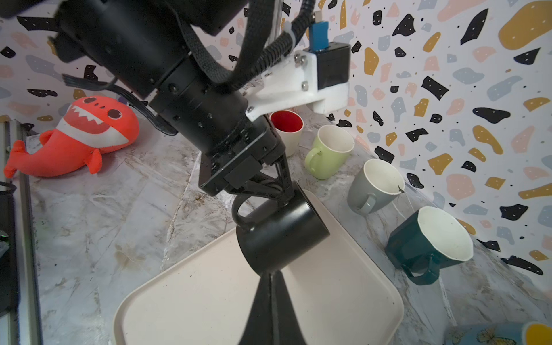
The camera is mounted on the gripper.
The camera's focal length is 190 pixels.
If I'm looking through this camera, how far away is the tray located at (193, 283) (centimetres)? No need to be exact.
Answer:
30
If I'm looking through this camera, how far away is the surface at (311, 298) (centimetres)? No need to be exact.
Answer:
32
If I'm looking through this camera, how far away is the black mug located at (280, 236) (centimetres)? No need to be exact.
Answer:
22
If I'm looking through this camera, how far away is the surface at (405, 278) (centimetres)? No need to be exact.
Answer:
37
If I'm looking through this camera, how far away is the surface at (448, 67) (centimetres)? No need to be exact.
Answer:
40
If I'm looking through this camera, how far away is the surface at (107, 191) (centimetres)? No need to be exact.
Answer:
38
